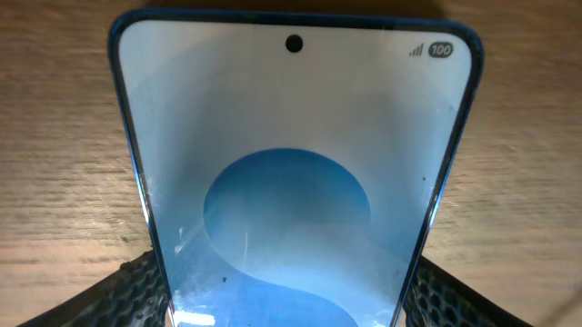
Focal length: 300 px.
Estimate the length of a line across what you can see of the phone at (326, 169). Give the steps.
Real size ≈ 7.4 cm
Opposite edges: (134, 166), (447, 171)
Size in pixels = sqrt((447 - 134)^2 + (171 - 166)^2) = 313 px
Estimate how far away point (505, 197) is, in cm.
8.7
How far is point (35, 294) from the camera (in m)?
0.108
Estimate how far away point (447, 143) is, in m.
0.066
